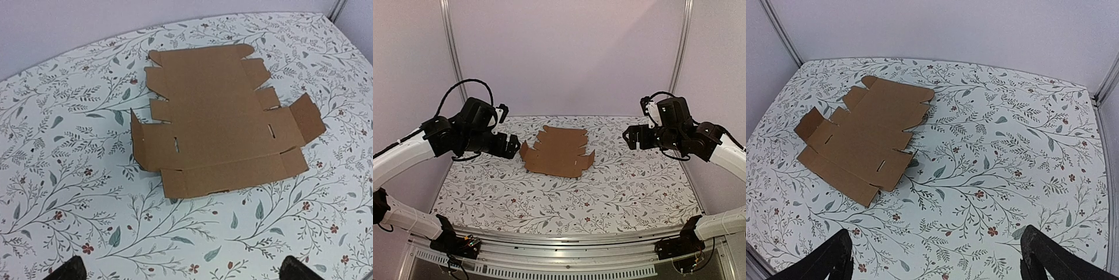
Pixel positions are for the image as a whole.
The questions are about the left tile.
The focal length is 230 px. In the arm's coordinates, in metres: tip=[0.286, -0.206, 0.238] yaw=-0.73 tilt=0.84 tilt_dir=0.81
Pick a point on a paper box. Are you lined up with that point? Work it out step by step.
Paper box: at (221, 129)
Where the gripper would land, going straight down: (177, 256)
Offset right in the picture: about 0.077 m
Offset up in the picture: about 0.208 m
Picture right, in the arm's axes = (cos(yaw), sin(yaw)) = (cos(-0.73), sin(-0.73)) = (0.745, -0.667)
Picture up, in the arm's axes = (-sin(yaw), cos(yaw)) = (0.667, 0.745)
Move = offset right * picture right + offset up * picture up = 0.077 * (0.745, -0.667) + 0.208 * (0.667, 0.745) = (0.196, 0.104) m
Target = tip + move = (0.286, -0.206) + (0.196, 0.104) = (0.482, -0.102) m
Length of the move = sqrt(0.196^2 + 0.104^2) = 0.222 m
Lined up (within 0.02 m)? 0.222 >= 0.02, so no
